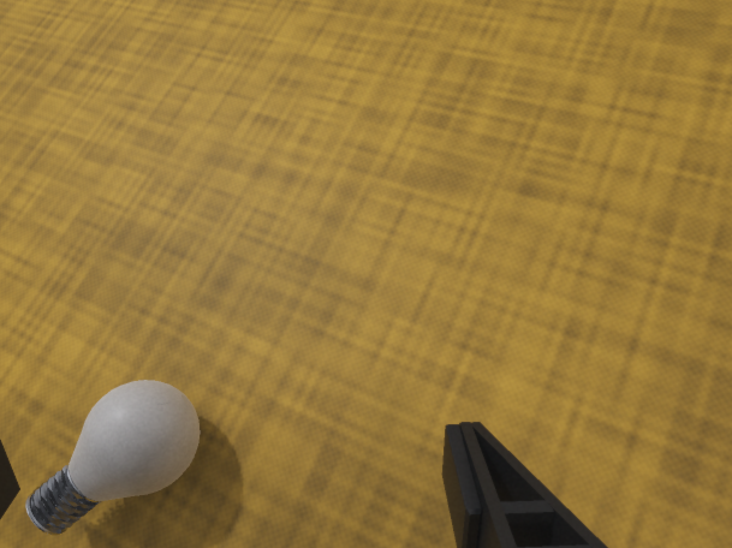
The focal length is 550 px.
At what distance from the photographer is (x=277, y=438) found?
13.4 centimetres

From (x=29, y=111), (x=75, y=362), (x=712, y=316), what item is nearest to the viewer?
(x=712, y=316)

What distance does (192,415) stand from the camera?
0.417 ft

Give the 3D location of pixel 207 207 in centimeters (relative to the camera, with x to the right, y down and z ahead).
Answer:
(-4.9, -2.0, 16.7)

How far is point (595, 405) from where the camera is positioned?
122mm

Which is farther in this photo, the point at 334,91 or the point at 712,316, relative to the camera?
the point at 334,91

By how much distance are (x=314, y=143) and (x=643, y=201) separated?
0.09 metres

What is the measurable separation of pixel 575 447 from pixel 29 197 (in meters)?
0.18

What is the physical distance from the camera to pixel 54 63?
0.690 feet

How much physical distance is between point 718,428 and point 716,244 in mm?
43

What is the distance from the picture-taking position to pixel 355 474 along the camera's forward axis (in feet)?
0.41

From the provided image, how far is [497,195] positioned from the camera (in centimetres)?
14.8

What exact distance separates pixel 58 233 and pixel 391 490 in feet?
0.43

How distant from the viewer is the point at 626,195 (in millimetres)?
140

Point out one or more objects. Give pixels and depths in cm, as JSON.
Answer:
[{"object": "bulb", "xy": [120, 453], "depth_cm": 11.5}]

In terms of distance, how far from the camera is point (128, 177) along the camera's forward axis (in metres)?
0.18

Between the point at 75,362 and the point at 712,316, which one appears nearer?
the point at 712,316

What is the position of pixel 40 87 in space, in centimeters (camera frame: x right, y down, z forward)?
(-12.4, -7.1, 20.6)
